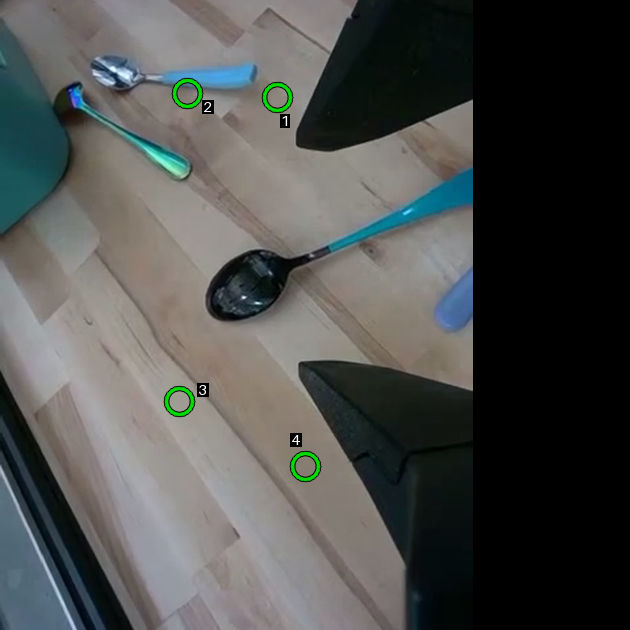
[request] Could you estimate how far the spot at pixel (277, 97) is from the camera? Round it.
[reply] about 30cm
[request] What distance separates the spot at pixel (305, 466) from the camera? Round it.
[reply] about 26cm
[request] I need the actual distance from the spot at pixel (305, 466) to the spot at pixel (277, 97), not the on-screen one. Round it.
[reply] about 25cm
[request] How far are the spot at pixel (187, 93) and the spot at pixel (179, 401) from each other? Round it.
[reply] about 24cm
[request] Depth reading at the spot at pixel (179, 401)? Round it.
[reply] about 30cm
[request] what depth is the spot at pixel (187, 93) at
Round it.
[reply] about 33cm
